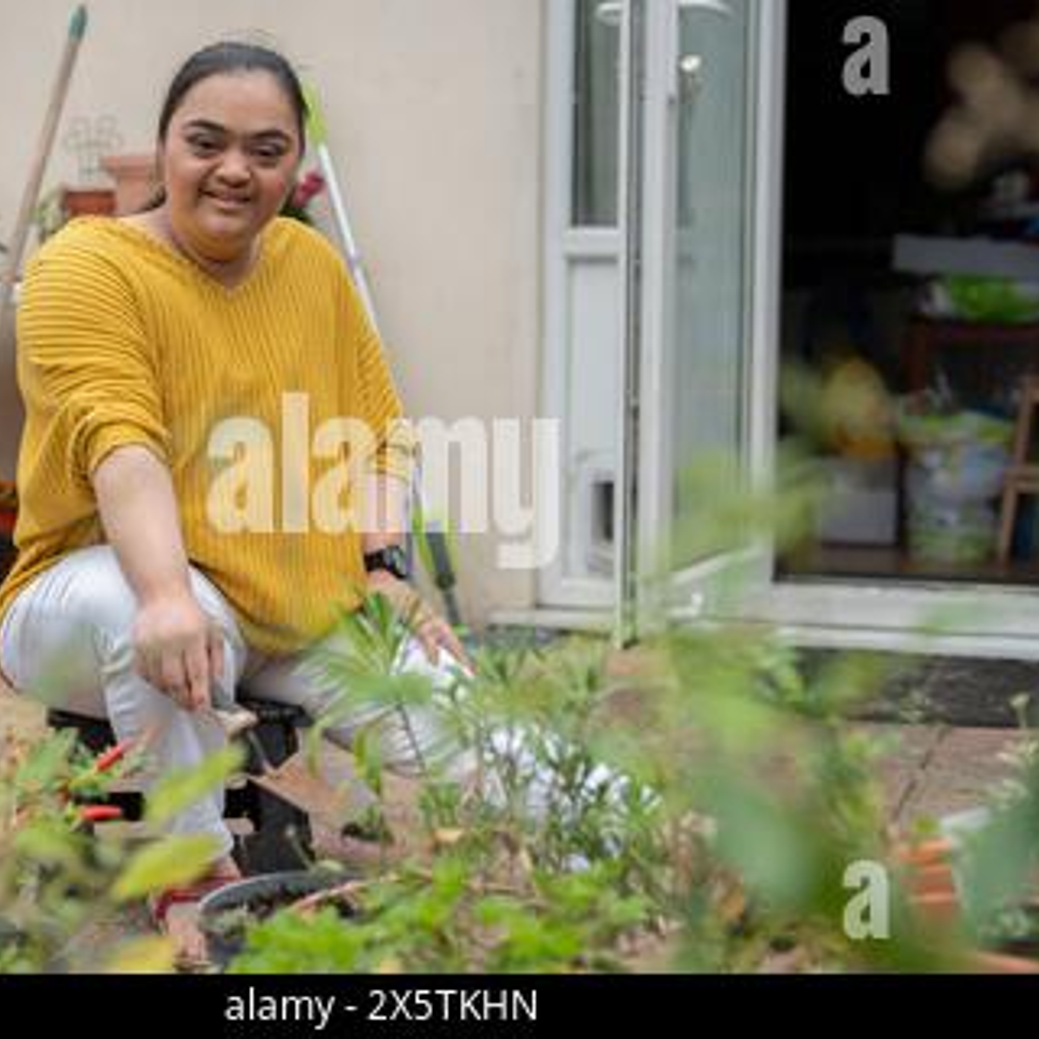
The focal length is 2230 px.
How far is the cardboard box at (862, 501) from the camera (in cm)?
594.1
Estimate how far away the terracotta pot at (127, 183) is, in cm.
465.6
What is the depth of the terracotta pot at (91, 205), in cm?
484.8
